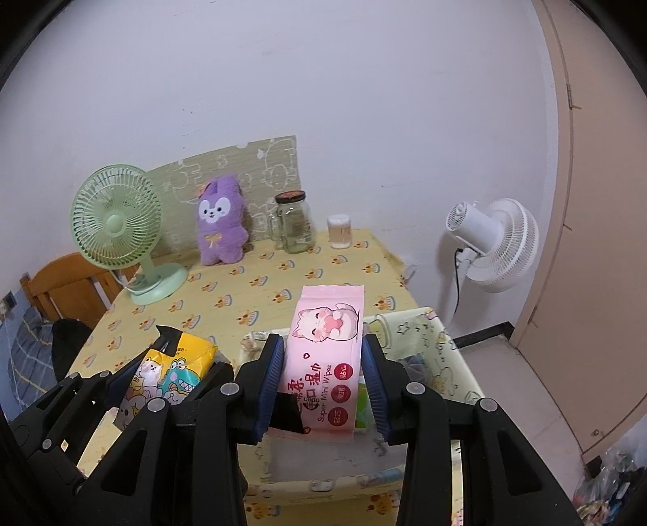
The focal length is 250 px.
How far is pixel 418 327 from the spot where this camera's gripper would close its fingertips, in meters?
0.157

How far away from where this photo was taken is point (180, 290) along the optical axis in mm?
512

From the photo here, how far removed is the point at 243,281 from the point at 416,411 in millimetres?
490

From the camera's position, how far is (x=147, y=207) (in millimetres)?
387

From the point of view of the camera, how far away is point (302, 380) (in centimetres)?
10.7

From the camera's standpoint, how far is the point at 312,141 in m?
0.571

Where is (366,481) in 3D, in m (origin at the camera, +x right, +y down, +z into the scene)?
(0.027, 0.122, 0.111)

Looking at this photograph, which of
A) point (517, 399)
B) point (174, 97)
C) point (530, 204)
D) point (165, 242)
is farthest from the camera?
point (517, 399)

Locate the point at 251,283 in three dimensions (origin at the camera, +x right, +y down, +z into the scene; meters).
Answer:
(-0.145, 0.010, 0.505)

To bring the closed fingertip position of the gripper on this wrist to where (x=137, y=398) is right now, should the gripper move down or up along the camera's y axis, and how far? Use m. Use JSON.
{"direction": "down", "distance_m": 0.029}

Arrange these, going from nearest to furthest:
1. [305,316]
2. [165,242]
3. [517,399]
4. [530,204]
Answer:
[305,316] → [165,242] → [530,204] → [517,399]

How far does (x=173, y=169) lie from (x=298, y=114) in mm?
368

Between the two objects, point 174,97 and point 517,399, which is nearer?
point 174,97

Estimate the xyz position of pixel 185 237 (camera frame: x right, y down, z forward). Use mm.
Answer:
(-404, -123, 658)

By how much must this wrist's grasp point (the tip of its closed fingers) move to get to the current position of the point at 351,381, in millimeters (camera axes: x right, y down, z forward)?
(12, 9, -25)

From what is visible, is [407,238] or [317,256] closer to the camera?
[317,256]

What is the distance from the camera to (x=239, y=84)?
0.461 meters

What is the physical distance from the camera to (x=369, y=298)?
0.422 m

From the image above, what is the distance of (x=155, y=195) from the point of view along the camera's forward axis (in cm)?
39.1

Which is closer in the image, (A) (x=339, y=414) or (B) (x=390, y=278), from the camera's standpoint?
(A) (x=339, y=414)

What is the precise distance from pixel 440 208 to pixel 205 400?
802mm

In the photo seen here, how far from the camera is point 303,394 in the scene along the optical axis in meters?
0.104

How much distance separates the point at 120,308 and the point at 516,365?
1.638m

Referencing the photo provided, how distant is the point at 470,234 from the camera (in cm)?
56.2

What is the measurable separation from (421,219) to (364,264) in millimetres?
333

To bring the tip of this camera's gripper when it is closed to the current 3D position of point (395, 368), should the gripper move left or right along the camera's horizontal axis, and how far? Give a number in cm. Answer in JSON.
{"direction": "right", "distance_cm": 2.8}

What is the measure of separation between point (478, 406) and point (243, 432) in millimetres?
77
